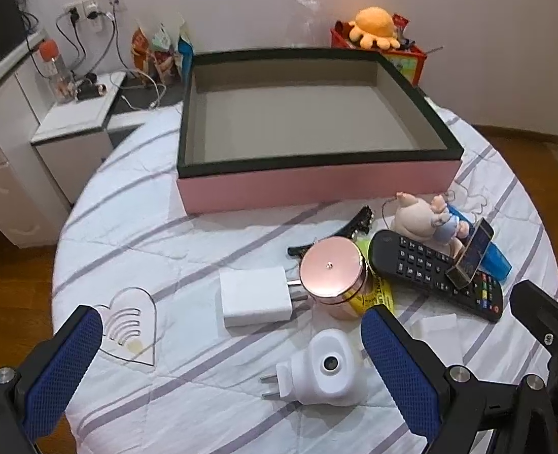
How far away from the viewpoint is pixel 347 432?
18.0cm

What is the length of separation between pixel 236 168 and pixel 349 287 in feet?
0.431

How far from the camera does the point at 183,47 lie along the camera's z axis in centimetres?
89.7

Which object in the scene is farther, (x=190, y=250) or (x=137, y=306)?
(x=190, y=250)

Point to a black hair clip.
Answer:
(347, 231)

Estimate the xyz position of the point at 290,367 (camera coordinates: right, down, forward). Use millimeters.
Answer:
(10, 90, 186)

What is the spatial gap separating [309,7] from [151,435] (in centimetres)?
113.7

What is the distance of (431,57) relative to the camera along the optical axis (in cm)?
118.3

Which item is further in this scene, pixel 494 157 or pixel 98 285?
pixel 494 157

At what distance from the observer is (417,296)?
24.5cm

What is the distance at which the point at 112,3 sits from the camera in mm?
801

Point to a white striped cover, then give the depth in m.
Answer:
[161,239], 0.265 m

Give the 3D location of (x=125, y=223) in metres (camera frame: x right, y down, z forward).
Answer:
(-0.146, -0.003, 0.272)

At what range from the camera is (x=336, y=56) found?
1.332 feet

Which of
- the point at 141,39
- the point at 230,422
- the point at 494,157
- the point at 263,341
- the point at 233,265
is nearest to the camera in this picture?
the point at 230,422

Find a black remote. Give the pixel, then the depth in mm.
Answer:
(434, 274), 235 mm

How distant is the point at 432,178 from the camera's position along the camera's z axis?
29.7 cm

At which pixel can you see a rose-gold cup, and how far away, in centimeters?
(333, 277), 20.0 centimeters

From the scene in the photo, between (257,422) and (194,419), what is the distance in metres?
0.043

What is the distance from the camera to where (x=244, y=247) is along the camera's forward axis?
0.871 ft

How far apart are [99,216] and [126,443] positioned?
0.215 metres
